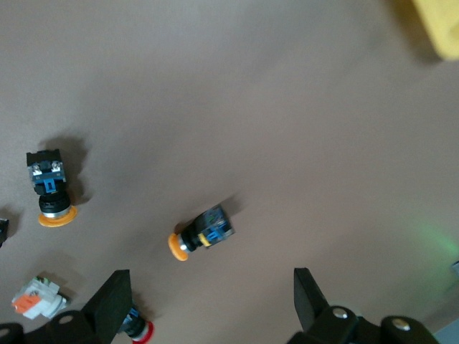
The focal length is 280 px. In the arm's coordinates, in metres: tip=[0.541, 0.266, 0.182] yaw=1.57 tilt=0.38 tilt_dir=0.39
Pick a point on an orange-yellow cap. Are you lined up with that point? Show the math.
Orange-yellow cap: pixel (179, 254)
Spot straight below the gripper: (196, 154)
Error right in the picture ≈ -0.030 m
Error up in the picture ≈ -0.121 m
Picture right, in the arm's axes = (cos(yaw), sin(yaw)) = (cos(1.57), sin(1.57)) = (0.001, 1.000)
Picture up, in the arm's axes = (-sin(yaw), cos(yaw)) = (-1.000, 0.001)
Move = error right × picture right + error up × picture up = -0.030 × (0.001, 1.000) + (-0.121) × (-1.000, 0.001) = (0.121, -0.030) m
Target = tip + move = (0.541, 0.266) + (0.121, -0.030) = (0.662, 0.236) m
Distance to move = √(0.121² + (-0.030)²) = 0.125 m
Lined up (within 0.02 m)? 0.125 ≥ 0.02, so no
